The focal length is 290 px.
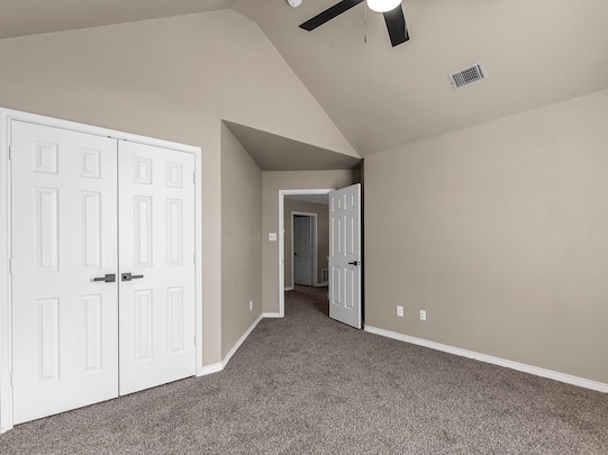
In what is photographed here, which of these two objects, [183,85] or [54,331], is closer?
[54,331]

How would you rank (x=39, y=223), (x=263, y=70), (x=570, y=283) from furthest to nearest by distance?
(x=263, y=70) → (x=570, y=283) → (x=39, y=223)

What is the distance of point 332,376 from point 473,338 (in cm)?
157

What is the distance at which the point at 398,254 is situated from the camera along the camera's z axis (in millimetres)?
3635

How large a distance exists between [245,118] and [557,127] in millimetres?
2815

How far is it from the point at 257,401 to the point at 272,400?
110mm

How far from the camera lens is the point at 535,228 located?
2.61 m

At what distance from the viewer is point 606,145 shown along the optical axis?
7.53 feet

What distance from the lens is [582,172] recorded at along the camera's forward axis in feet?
7.84

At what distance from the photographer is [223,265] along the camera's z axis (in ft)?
9.57

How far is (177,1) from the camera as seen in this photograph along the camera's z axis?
2268mm

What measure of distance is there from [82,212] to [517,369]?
3938 mm

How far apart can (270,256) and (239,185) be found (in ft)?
5.25

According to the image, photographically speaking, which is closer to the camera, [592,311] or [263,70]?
[592,311]

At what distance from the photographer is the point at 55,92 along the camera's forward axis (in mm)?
2073

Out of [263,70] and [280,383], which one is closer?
[280,383]

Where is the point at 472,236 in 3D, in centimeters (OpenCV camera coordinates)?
(175, 10, 301)

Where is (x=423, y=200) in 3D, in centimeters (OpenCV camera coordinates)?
(140, -31, 341)

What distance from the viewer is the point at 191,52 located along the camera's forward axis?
2560 mm

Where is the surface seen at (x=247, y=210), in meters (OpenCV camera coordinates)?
(-0.74, -0.21, 3.84)

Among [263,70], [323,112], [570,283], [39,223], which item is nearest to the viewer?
[39,223]

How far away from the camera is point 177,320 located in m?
2.56

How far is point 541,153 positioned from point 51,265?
402cm
